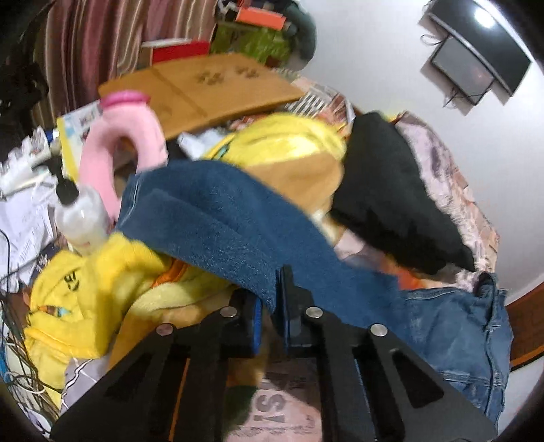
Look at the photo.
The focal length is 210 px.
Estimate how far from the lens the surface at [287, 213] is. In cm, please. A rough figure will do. 17 cm.
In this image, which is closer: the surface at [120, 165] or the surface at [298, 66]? The surface at [120, 165].
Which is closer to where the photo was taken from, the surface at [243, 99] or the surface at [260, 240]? The surface at [260, 240].
